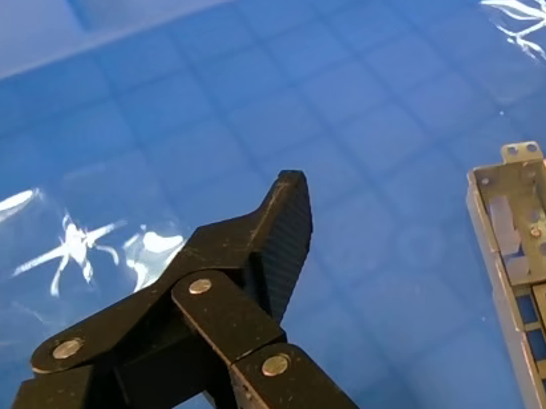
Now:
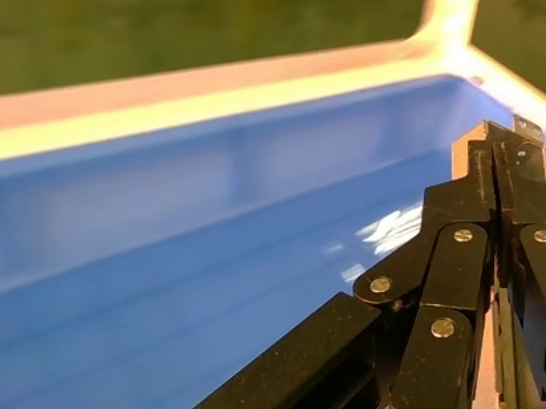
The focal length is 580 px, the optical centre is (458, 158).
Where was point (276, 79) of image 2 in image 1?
out of view
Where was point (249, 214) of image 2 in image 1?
out of view
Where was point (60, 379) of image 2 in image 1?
[156, 138]
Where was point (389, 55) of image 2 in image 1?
out of view
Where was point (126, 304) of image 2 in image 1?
[222, 60]
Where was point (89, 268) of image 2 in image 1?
[179, 25]
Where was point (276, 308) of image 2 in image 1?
[398, 59]
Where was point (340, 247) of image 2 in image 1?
out of view
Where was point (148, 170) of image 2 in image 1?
out of view
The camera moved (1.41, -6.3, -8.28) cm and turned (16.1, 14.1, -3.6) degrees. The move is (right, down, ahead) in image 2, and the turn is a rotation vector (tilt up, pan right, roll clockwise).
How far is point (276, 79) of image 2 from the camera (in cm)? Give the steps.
Match in image 1: out of view, so can't triangulate
Estimated depth ≈ 50.3 cm
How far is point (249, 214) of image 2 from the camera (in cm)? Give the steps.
Match in image 1: out of view, so can't triangulate
Estimated depth ≈ 39.0 cm
